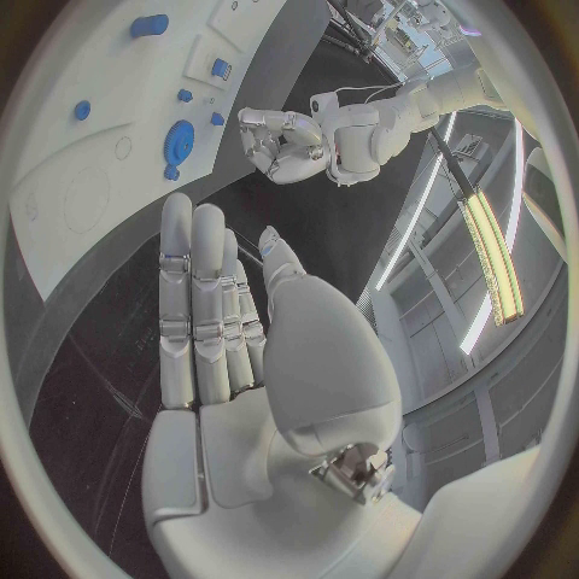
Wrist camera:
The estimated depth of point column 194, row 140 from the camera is 22.4 cm.
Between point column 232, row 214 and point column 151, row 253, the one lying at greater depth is point column 232, row 214.
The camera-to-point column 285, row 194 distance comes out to 109.6 cm.
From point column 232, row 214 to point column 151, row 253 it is 61.8 cm.
